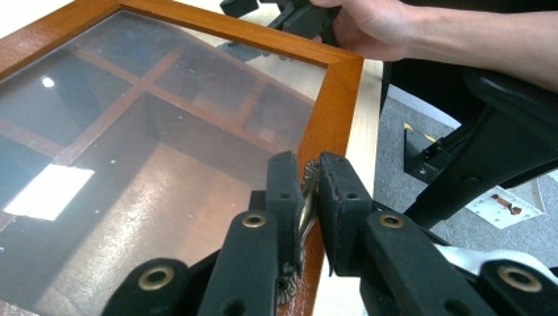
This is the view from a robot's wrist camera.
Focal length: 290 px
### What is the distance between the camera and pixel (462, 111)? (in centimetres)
155 cm

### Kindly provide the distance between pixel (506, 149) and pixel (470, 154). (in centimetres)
4 cm

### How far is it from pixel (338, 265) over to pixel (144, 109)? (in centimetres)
15 cm

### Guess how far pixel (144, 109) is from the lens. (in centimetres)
18 cm

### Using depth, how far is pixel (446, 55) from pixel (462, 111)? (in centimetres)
150 cm

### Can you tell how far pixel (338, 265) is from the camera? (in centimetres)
8 cm

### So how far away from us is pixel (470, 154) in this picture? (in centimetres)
40 cm

